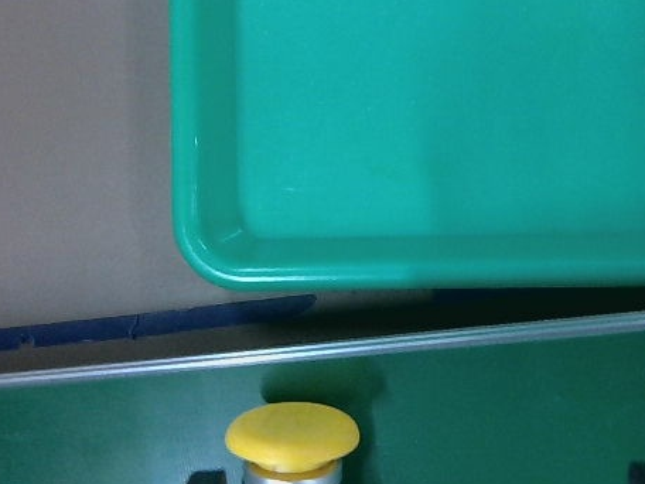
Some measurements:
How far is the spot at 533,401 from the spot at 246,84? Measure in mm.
175
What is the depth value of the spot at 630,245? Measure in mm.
250
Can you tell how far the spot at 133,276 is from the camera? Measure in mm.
298
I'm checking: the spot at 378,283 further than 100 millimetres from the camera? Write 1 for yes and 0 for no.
1
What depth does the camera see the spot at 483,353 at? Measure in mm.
207
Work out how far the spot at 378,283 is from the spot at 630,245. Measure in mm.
100
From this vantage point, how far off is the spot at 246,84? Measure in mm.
286
